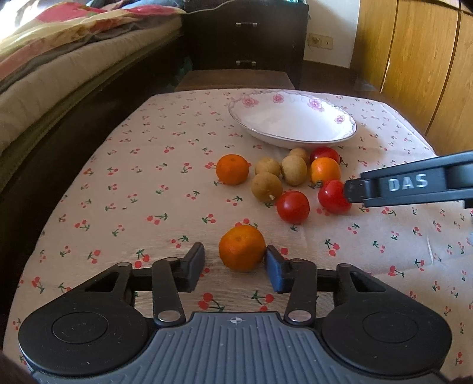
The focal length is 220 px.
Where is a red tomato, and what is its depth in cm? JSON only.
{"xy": [293, 207], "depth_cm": 18.3}
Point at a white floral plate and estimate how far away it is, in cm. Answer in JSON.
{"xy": [286, 119], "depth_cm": 32.7}
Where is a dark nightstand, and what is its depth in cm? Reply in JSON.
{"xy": [242, 34], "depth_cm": 79.2}
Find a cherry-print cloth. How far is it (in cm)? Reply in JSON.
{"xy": [148, 195], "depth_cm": 21.4}
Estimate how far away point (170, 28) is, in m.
0.620
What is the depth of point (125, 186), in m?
0.222
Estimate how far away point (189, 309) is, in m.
0.139
